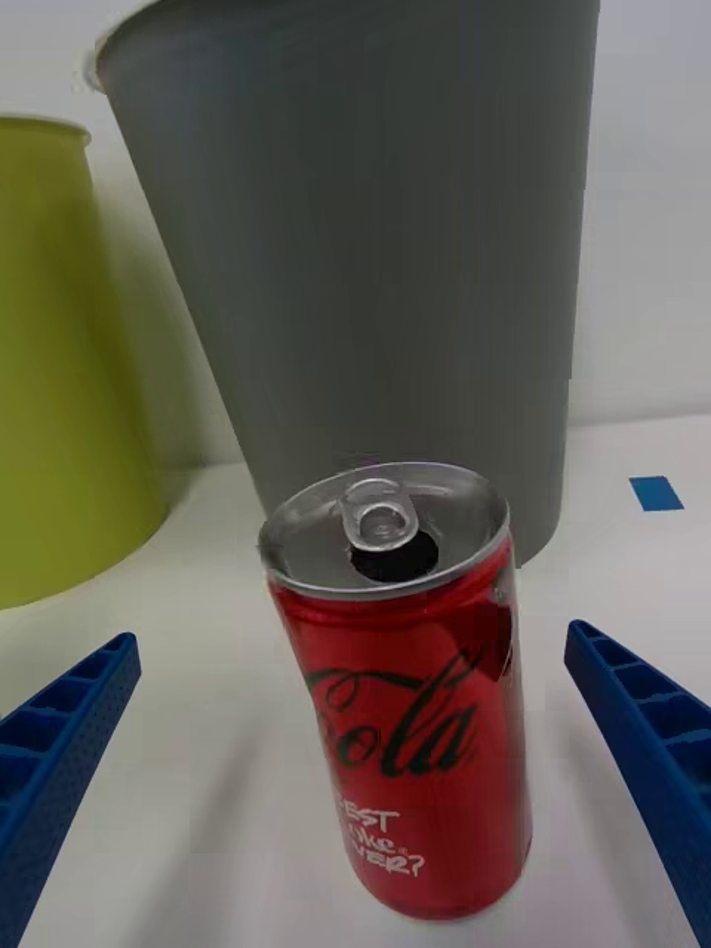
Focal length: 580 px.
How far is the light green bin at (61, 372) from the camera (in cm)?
31.9
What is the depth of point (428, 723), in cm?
11.2
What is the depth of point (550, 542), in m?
0.287
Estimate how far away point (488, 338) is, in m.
0.215
